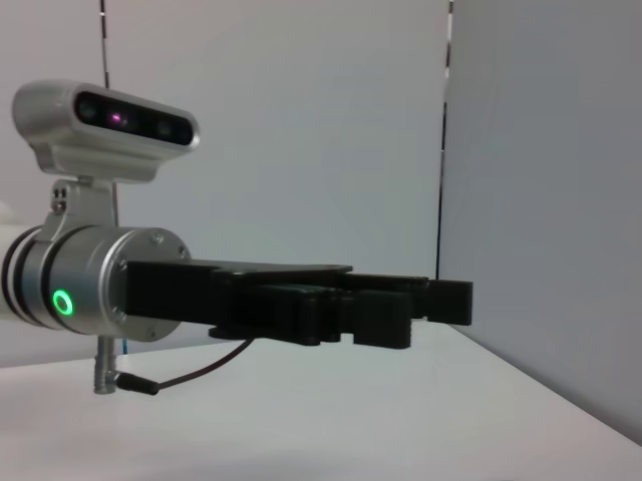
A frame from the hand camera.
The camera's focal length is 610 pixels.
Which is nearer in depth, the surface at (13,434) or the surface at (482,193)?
the surface at (13,434)

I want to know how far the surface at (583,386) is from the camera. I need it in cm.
58.7 cm

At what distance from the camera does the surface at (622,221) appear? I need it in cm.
52.5 cm

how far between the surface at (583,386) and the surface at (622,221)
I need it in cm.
16.7 cm

